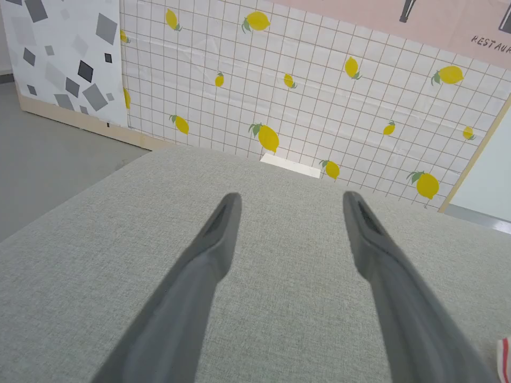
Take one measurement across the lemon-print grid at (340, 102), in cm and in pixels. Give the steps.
Actual size ≈ 125.2 cm
Edges: (123, 46), (481, 138)
Apparent size = sqrt((481 - 123)^2 + (138 - 46)^2) = 370 px
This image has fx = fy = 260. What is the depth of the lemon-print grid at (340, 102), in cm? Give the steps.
Depth = focal length * actual size / apparent size = 260 * 125.2 / 370 = 88.0 cm
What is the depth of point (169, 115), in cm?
99.7
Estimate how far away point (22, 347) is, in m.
0.162
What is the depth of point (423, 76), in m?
0.771
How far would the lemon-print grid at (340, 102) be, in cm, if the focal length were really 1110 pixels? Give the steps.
Depth = focal length * actual size / apparent size = 1110 * 125.2 / 370 = 375.6 cm
